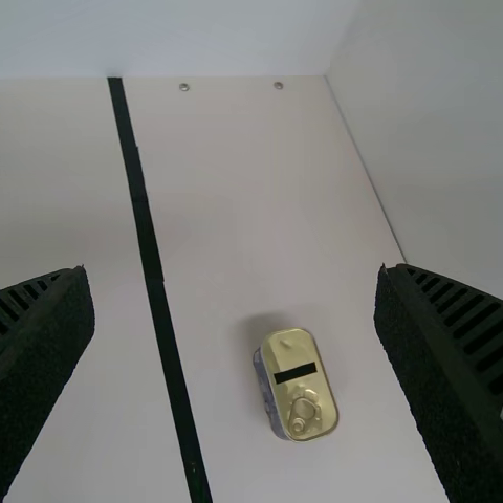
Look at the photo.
What does the gold-lidded tin at column 298, row 387 measure across? [millimetres] No need to be exact.
~64 mm
Compute the real length of the gold-lidded tin at column 298, row 387. [millimetres] No need to be exact.
~100 mm
How far is the gold-lidded tin at column 298, row 387 from where the picture was taken? [millimetres] No need to be exact.
~383 mm
